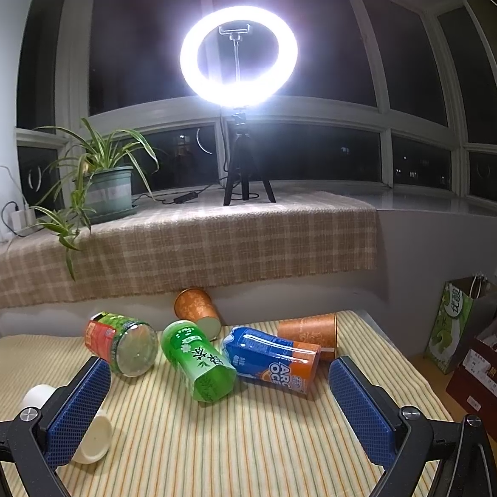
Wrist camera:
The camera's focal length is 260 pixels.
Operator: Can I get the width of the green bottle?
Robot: ~5.1cm
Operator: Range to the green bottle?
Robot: ~28.6cm
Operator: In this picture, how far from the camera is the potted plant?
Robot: ~48.5cm
